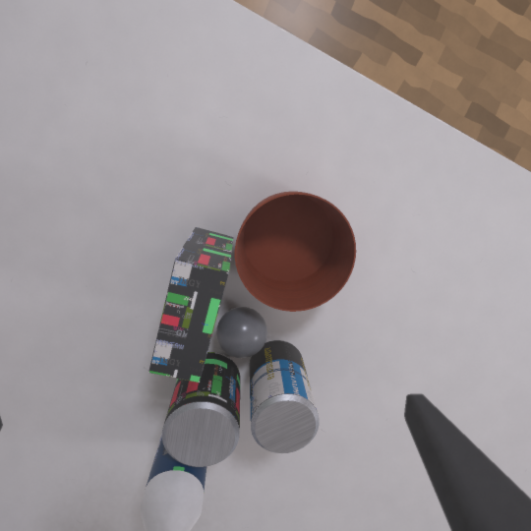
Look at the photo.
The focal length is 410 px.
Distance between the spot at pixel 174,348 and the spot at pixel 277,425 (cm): 12.8 cm
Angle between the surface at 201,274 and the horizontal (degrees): 0 deg
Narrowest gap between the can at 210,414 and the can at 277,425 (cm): 1.2 cm
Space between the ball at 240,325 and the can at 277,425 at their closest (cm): 0.8 cm
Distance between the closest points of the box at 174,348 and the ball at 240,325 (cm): 0.7 cm
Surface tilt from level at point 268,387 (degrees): 90 deg
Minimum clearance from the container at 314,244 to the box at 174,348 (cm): 0.3 cm
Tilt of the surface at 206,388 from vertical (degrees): 0 deg
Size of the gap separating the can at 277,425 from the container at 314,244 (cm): 6.6 cm
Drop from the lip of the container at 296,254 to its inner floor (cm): 7.2 cm
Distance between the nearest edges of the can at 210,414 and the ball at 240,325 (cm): 1.7 cm
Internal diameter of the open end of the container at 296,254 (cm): 11.4 cm
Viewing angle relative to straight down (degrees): 16 deg
